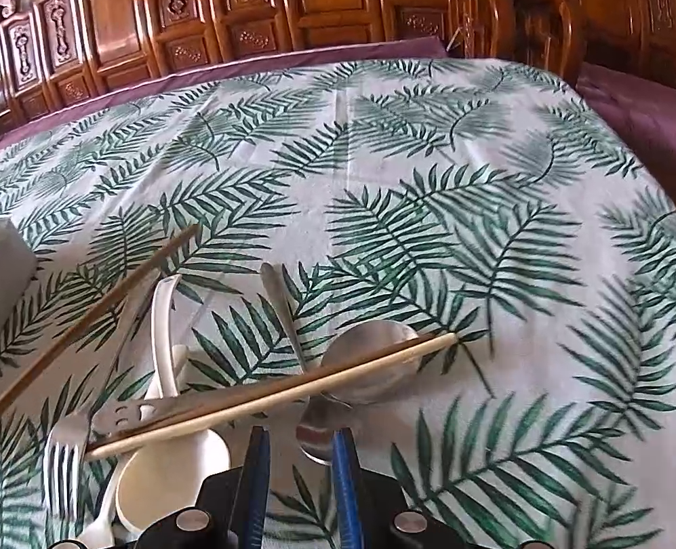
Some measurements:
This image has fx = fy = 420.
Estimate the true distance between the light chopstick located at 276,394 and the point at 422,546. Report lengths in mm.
118 mm

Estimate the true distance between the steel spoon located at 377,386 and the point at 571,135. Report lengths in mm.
351 mm

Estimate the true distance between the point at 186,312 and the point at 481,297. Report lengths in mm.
173 mm

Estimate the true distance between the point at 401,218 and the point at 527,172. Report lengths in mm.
132 mm

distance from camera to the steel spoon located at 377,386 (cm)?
19.1 cm

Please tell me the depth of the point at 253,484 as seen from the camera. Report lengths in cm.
8.6 cm

